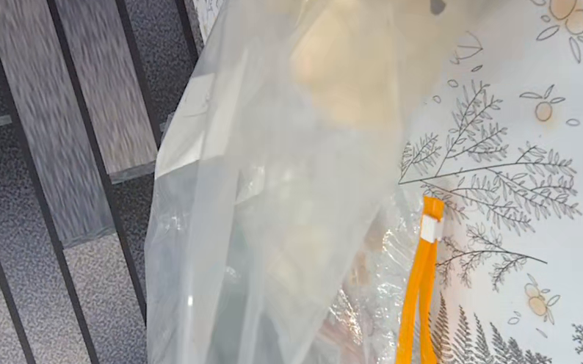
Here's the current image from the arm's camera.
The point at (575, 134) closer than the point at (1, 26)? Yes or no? yes
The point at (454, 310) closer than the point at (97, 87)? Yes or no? yes
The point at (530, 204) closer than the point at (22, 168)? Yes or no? yes
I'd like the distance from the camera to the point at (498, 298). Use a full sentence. The z-distance from the camera to the point at (498, 298) is 29.5 centimeters.
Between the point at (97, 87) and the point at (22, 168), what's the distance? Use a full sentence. The straight-line distance between the point at (97, 87) and the point at (22, 168) is 15.1 centimeters.
